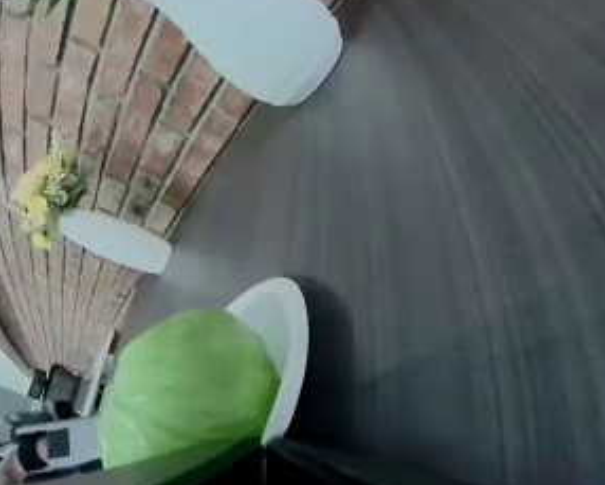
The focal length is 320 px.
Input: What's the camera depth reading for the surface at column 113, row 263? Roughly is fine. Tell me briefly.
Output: The estimated depth of the surface at column 113, row 263 from the camera is 86 cm.
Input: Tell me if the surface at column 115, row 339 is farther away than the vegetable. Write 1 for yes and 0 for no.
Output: 1
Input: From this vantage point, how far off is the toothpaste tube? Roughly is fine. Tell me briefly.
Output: This photo doesn't show any toothpaste tube.
